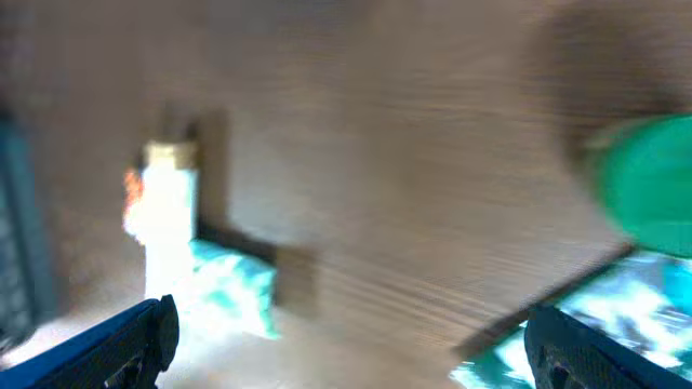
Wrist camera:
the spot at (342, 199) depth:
32.0 cm.
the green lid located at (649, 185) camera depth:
16.1 cm.
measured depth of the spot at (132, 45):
39.9 cm.
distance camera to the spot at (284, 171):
34.1 cm.
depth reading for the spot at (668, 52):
21.3 cm.
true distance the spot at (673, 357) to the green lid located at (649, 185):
14.7 cm.
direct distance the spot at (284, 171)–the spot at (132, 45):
24.4 cm.
